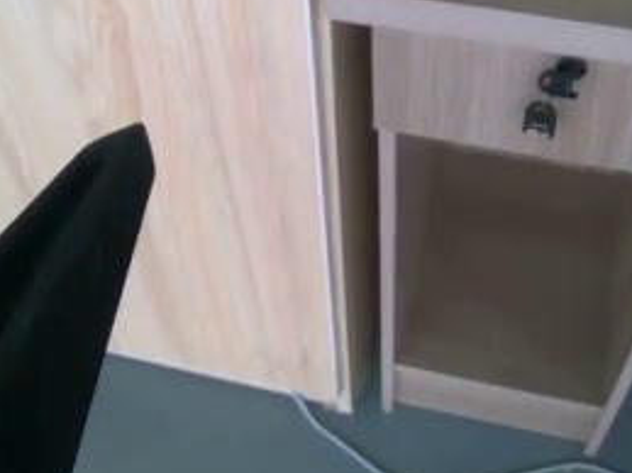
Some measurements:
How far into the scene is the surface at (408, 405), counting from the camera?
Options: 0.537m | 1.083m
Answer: 1.083m
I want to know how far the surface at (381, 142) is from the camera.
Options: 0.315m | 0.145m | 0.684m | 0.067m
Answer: 0.684m
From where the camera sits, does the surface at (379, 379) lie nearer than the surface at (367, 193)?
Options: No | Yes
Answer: No
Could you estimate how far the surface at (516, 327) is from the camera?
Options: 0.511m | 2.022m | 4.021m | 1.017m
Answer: 1.017m
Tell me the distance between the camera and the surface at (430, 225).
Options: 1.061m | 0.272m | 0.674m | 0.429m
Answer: 1.061m
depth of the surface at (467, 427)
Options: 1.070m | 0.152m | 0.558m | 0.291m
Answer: 1.070m
